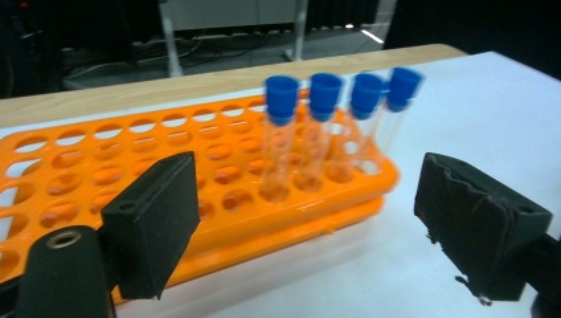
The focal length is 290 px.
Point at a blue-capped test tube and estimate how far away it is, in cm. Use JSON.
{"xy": [281, 85], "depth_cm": 12.9}
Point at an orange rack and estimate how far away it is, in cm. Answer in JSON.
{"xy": [70, 163], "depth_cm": 18.3}
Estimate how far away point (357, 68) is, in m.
0.46
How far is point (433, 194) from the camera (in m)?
0.09
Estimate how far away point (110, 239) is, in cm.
6.6
